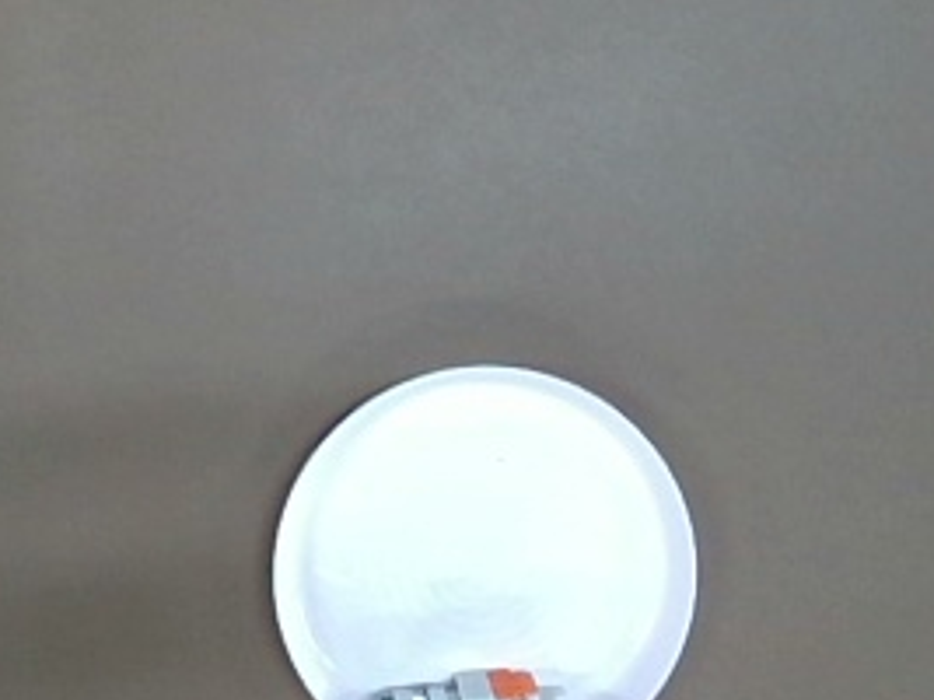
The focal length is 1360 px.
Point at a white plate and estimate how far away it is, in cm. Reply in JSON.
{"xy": [484, 519], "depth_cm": 60.4}
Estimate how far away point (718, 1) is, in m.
0.590
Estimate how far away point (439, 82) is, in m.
0.596
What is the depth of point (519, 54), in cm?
59.4
